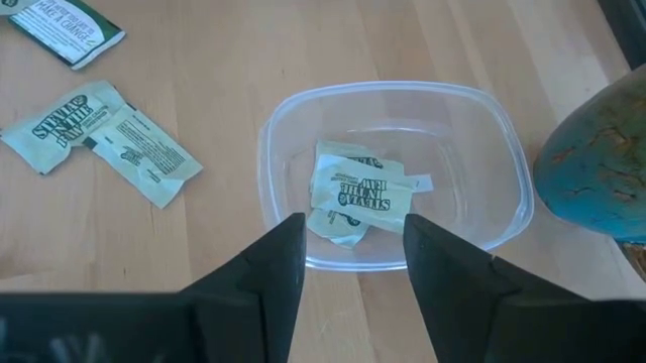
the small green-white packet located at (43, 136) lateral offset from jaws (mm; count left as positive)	168
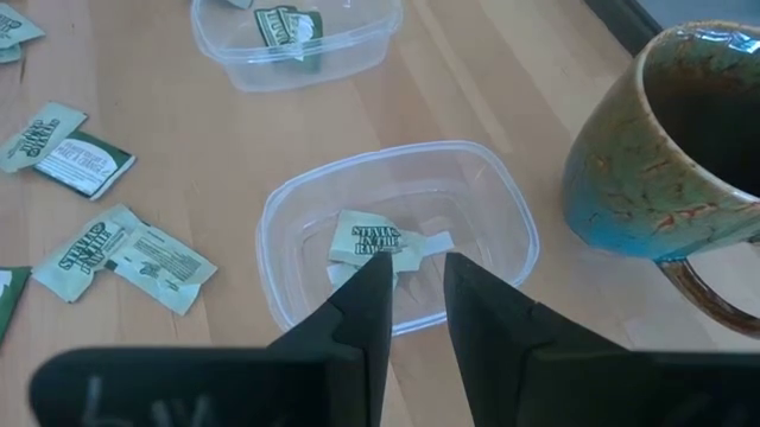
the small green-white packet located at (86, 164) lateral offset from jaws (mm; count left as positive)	213
